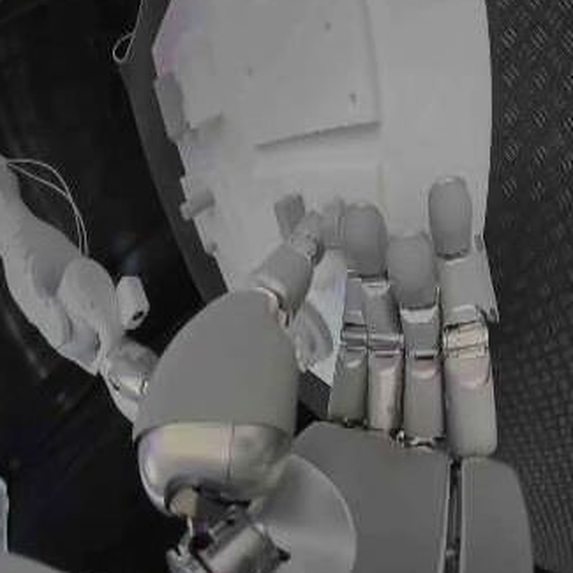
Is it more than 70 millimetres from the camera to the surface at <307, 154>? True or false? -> True.
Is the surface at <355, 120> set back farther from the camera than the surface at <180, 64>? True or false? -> False.
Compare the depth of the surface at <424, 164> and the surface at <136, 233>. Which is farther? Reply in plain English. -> My answer is the surface at <136, 233>.
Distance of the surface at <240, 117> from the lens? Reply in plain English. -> Looks like 175 millimetres.
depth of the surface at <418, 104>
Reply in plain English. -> 80 millimetres or so.
